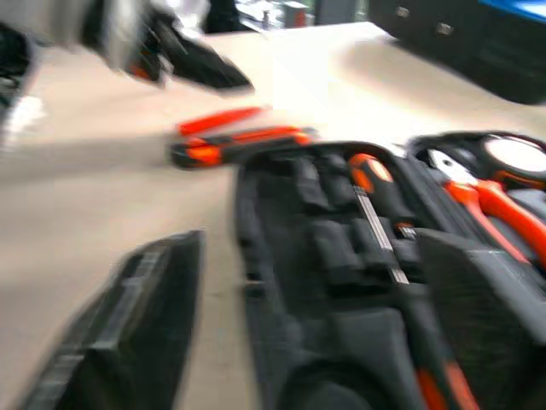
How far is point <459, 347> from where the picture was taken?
7.5 cm
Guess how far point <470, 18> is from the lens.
40.1 cm
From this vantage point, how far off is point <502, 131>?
28.0 cm
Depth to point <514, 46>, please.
36.7 cm
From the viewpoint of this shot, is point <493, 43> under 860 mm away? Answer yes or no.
yes
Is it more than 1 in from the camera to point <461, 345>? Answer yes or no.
yes
